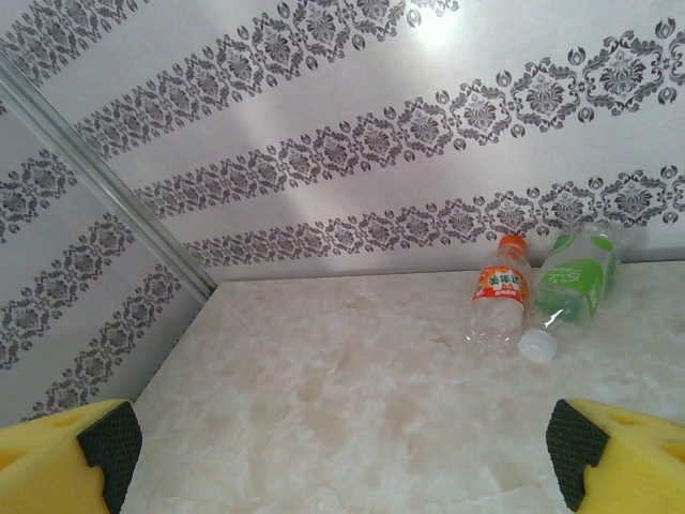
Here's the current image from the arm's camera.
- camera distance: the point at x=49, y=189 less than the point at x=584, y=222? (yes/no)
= no
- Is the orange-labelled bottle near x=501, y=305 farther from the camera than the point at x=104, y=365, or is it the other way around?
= point at x=104, y=365
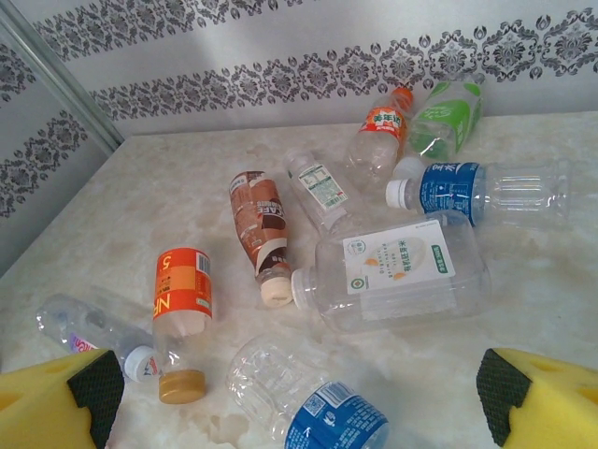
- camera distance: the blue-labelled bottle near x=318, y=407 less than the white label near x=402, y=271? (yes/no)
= yes
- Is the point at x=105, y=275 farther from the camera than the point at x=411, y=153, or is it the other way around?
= point at x=105, y=275
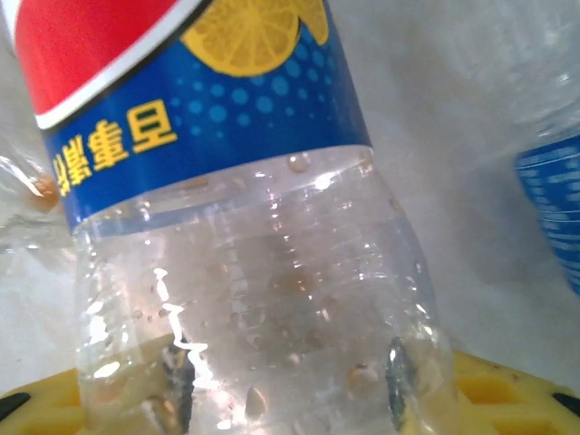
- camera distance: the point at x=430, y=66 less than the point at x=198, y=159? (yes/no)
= no
